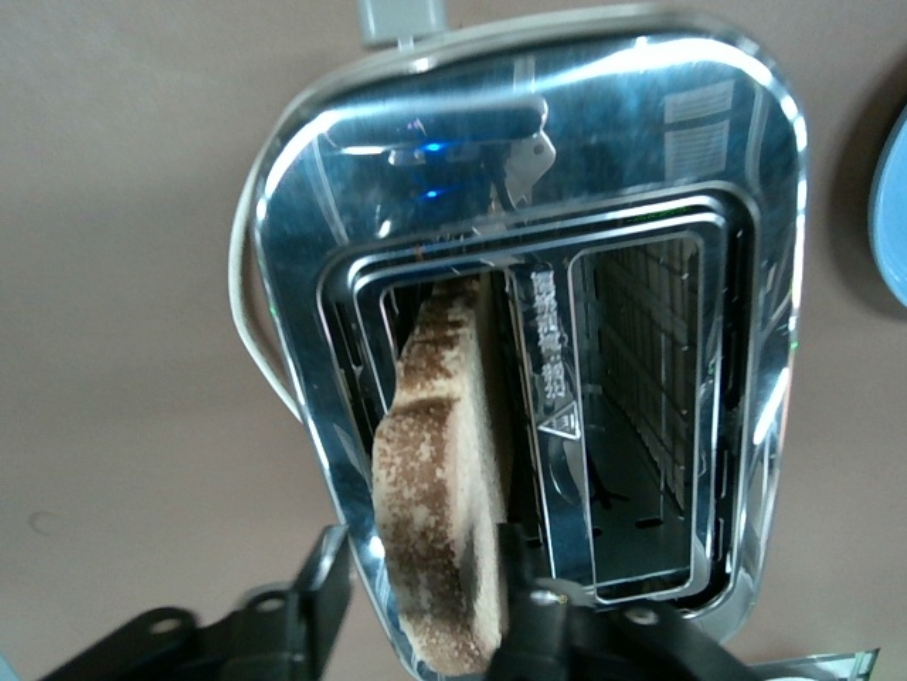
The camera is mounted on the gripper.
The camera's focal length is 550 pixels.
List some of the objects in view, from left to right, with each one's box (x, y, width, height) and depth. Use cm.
1. silver metal toaster: [238, 9, 568, 671]; 13.8 cm
2. bread slice: [373, 278, 136, 397]; 12.9 cm

